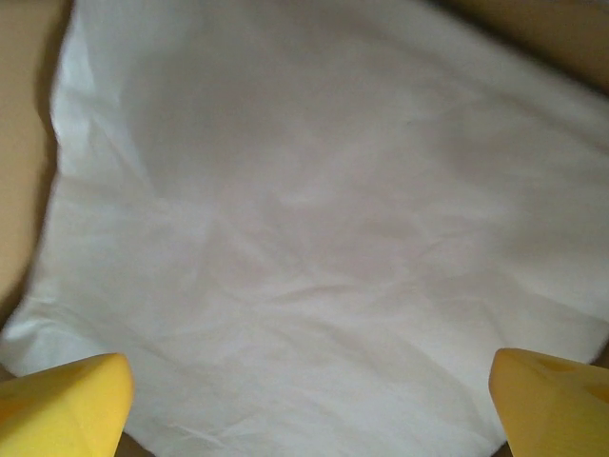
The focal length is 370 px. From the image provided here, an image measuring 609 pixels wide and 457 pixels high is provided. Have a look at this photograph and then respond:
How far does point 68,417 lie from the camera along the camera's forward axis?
70 mm

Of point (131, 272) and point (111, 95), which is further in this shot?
point (131, 272)

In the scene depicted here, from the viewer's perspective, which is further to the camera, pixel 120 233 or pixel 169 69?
pixel 120 233

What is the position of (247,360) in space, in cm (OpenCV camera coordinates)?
(-2.4, 5.3, 14.8)

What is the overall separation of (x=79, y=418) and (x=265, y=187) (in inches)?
3.10

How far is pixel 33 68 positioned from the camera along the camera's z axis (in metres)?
0.127

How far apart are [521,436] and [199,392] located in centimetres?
12.7

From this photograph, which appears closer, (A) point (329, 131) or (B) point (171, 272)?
(A) point (329, 131)

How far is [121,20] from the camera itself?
0.125m

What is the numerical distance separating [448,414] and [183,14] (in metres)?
0.164

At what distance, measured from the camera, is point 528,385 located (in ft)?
0.261

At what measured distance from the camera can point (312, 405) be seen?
146mm

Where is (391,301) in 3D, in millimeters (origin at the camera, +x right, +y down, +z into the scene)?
(28, 24, 122)

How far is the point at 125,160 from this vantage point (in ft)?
0.443

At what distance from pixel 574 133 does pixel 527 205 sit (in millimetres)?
22

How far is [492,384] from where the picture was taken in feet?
0.313

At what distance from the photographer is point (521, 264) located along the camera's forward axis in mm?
110
